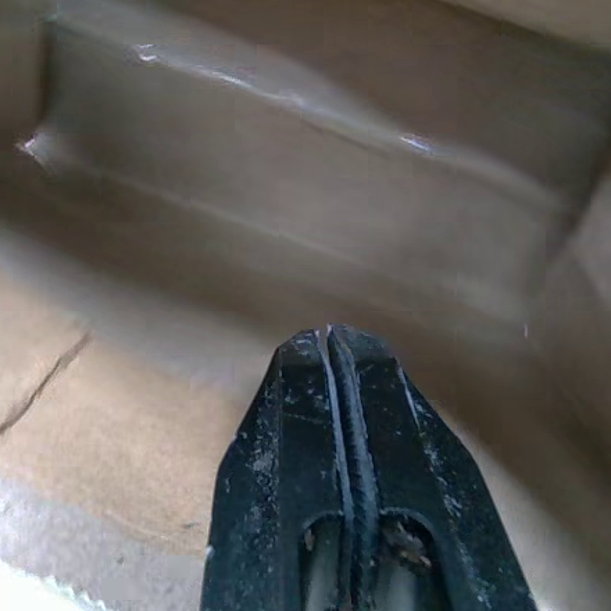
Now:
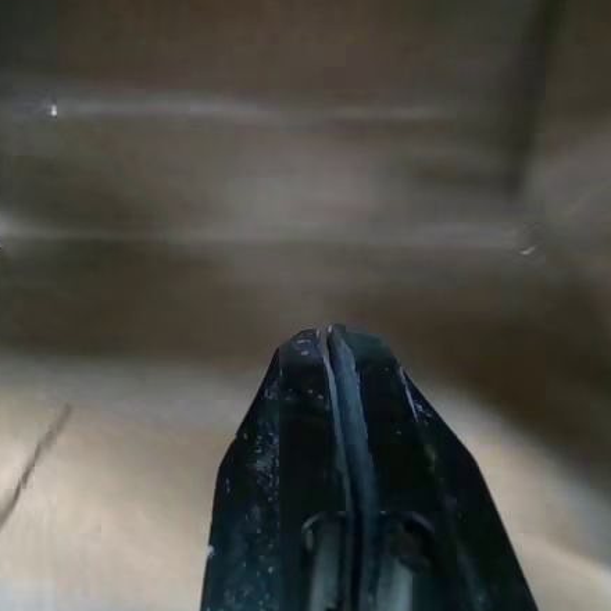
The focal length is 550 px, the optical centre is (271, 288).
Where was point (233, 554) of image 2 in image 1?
on the gripper
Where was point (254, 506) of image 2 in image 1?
on the gripper
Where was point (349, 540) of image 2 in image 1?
on the gripper
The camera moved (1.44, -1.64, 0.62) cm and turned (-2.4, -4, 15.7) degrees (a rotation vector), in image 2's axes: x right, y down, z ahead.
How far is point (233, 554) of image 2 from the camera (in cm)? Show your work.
Match in image 1: it moves with the camera, so can't triangulate
Depth: about 5.9 cm
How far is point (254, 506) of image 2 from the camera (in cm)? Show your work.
Match in image 1: it moves with the camera, so can't triangulate
Depth: about 6.2 cm
